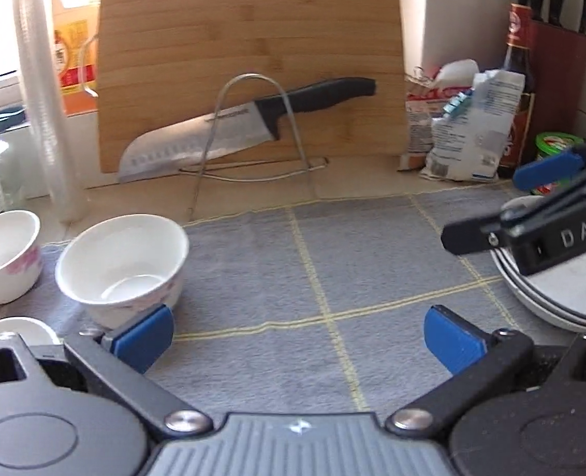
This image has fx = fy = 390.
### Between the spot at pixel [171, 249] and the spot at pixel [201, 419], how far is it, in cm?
26.9 cm.

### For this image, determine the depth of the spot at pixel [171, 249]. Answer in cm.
31.4 cm.

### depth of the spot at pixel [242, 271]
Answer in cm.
34.6 cm.

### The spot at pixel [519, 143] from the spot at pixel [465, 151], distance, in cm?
9.4 cm.

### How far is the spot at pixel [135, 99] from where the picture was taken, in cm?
37.8 cm.

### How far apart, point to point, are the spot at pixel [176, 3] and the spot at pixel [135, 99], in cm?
11.7 cm.

